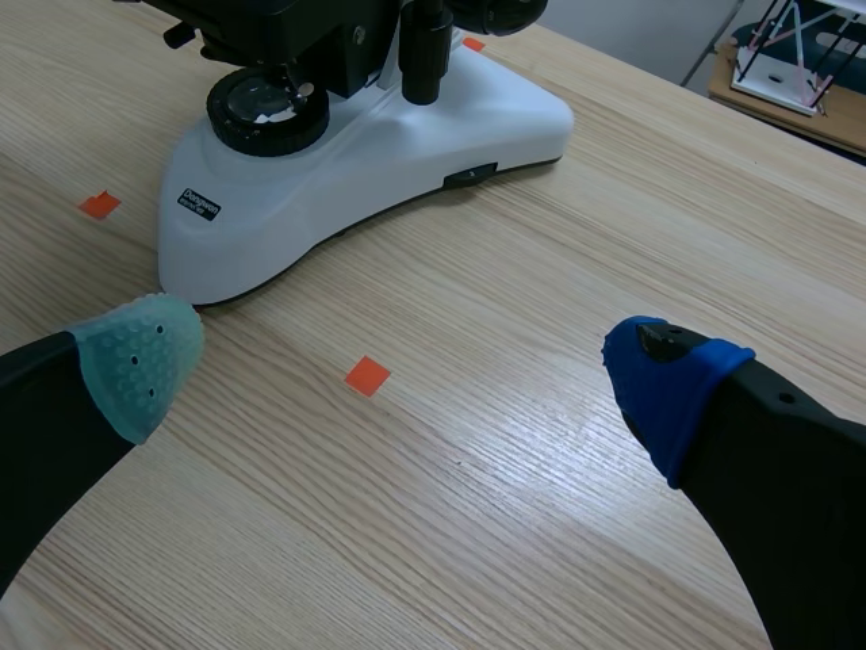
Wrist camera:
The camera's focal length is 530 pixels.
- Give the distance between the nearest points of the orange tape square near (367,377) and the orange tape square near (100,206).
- 19.5 cm
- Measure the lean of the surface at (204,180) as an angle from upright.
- 69 degrees
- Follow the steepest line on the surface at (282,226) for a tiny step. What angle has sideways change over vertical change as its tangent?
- 9 degrees
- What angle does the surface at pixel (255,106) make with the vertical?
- 87 degrees
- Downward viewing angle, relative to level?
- 60 degrees
